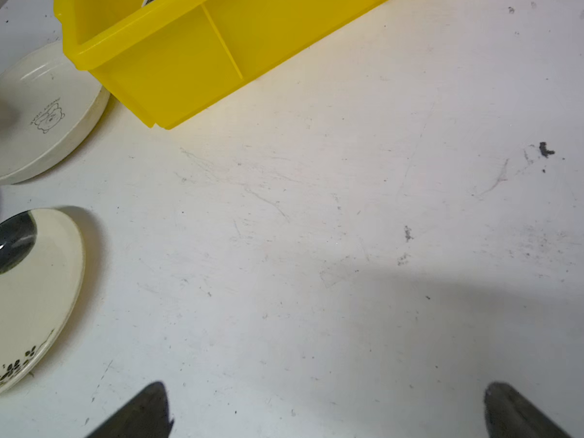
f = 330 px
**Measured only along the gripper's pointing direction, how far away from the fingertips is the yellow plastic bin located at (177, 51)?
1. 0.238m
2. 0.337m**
1

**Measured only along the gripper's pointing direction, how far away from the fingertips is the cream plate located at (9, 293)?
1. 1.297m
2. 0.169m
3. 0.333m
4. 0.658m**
2

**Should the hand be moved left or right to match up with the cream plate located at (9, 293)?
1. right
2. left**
2

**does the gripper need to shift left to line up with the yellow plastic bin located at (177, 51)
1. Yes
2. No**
1

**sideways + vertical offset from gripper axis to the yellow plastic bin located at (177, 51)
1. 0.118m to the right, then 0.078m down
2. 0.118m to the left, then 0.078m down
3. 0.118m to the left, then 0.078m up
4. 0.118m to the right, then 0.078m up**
3

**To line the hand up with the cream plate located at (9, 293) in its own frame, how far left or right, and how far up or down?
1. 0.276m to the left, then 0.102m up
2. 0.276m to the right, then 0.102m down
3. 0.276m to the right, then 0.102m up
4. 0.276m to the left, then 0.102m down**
4

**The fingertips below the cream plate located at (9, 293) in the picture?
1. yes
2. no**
1

